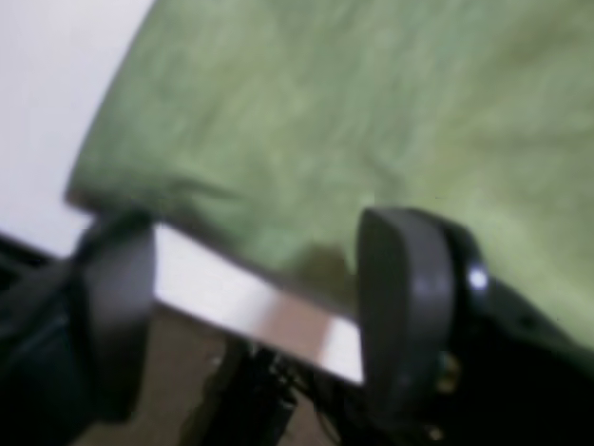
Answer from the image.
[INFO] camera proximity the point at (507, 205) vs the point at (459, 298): the point at (459, 298)
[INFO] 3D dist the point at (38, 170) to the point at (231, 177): 2 inches
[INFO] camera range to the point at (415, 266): 3 inches
